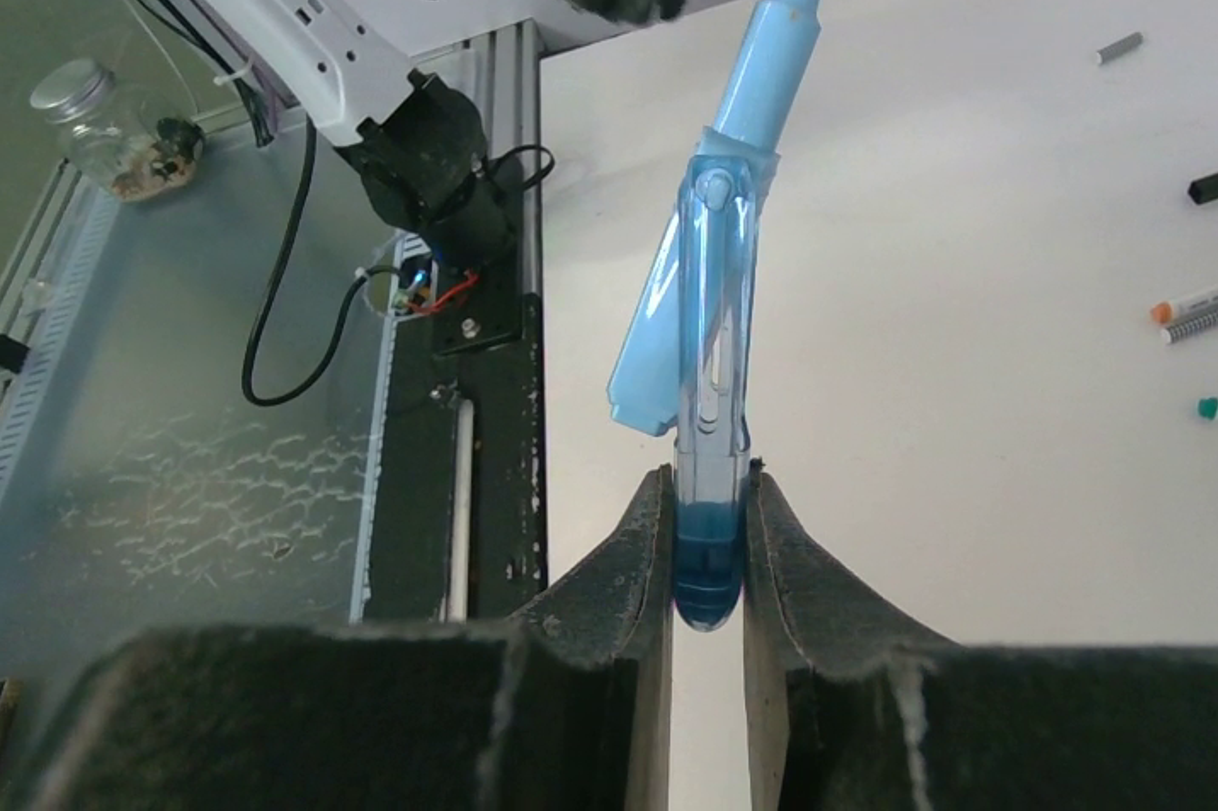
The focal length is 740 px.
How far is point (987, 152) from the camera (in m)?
0.532
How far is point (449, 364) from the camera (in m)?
0.542
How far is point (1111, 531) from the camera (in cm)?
38.5
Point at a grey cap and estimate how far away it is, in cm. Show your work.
Position in the image: (70, 92)
Edge pixels: (48, 114), (99, 64)
Apparent size = sqrt((99 - 48)^2 + (114 - 64)^2) = 71 px
Actual size: about 6.4 cm
Depth = focal length * actual size / apparent size = 740 * 6.4 / 71 = 66.7 cm
